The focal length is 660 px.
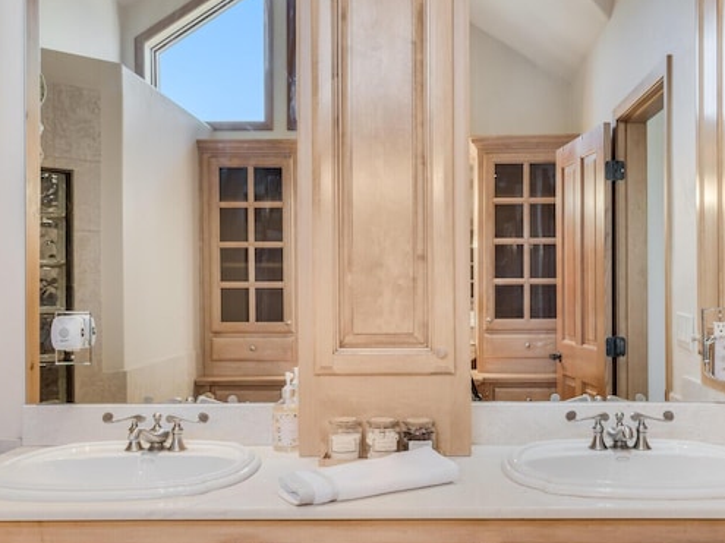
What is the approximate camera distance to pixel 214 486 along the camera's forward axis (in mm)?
1472

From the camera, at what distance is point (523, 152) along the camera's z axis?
1.85 meters

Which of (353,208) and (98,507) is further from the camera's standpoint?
(353,208)

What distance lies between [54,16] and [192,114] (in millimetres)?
473

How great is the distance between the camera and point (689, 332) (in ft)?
6.04

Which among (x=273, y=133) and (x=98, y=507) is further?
(x=273, y=133)

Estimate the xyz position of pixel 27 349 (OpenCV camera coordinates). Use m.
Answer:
(-0.93, 0.22, 1.87)

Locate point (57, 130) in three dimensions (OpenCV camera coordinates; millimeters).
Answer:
(-849, -392, 1882)

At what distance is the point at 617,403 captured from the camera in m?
1.83

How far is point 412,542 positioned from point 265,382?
680 millimetres

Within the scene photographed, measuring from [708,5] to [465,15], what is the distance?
68 centimetres

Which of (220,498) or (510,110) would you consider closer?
(220,498)

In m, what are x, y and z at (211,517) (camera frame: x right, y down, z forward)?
(-0.31, 0.51, 1.38)

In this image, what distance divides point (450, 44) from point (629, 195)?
0.66 m

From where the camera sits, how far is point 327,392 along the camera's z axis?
1.77 m

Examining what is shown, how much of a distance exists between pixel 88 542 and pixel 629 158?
168 centimetres

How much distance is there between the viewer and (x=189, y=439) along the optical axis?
6.06 feet

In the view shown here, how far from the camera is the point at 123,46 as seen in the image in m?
1.92

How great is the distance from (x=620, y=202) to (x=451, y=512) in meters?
1.02

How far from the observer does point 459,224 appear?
5.81 feet

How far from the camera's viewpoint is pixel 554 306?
1.86 meters
